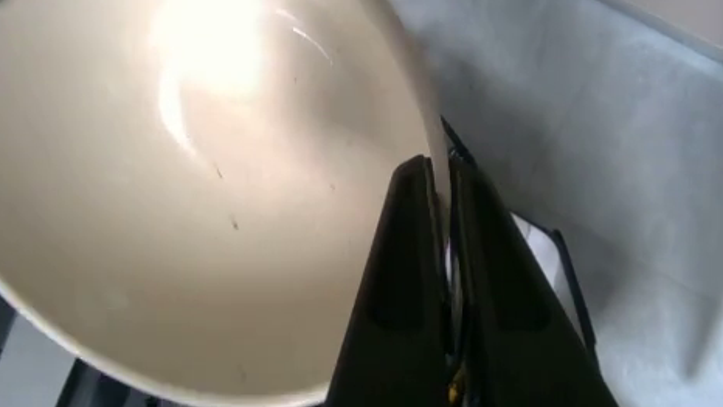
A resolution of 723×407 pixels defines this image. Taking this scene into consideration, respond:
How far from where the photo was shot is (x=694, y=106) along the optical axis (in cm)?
58.4

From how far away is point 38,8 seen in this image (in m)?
0.170

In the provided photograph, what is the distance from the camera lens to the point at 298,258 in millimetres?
186

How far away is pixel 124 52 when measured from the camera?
18.3 cm

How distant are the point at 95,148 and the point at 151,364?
0.080 metres

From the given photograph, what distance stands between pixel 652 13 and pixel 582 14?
9.6cm

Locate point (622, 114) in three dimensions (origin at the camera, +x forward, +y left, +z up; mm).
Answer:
(616, -334, 113)

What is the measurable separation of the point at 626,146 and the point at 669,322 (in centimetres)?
23.4

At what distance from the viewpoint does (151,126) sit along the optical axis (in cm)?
19.5

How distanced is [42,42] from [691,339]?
2.383 feet

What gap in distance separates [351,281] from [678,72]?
0.591 metres

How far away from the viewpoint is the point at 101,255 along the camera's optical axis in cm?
18.7

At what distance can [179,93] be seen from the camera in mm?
191

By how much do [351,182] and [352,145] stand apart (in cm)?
1.3

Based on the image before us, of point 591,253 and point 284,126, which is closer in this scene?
point 284,126

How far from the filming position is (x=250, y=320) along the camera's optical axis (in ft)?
0.596

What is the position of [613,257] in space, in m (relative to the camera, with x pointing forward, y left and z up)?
(0.641, -0.332, -0.071)

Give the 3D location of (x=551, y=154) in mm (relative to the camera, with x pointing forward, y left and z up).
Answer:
(653, -254, 65)

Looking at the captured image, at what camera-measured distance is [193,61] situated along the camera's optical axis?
183 mm

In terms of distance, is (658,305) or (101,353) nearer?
(101,353)

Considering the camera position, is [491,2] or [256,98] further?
[491,2]
